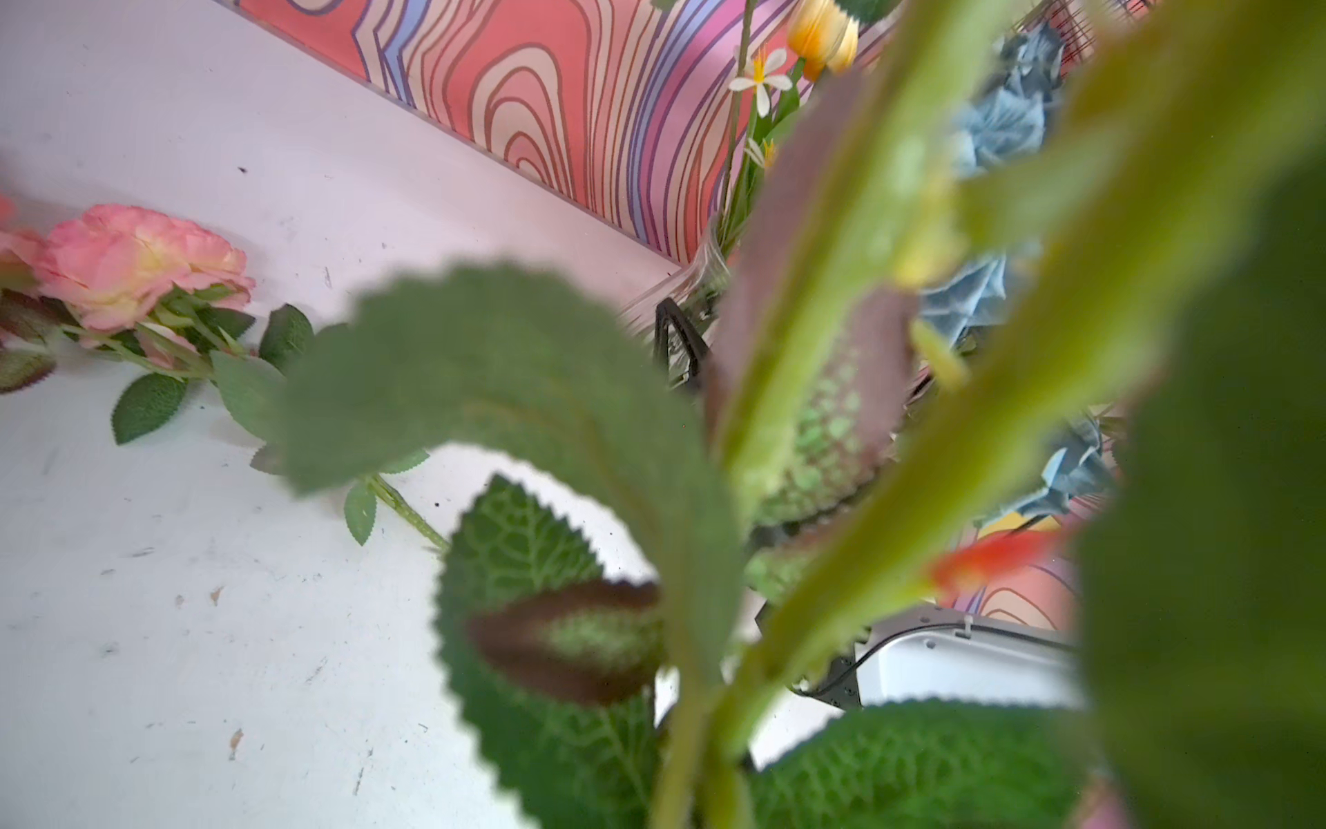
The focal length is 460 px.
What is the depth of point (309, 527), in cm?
25.7
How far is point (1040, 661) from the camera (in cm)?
27.0
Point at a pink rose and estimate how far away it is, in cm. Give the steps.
Location: (121, 254)
Edges: (131, 206), (151, 310)
Span in pixels = √((151 − 131)² + (310 − 206)²) = 106 px
True span ≈ 4.9 cm
Distance from the camera = focal length × true span ÷ span in pixels = 460 × 4.9 ÷ 106 = 21.3 cm
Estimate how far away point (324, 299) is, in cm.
31.5
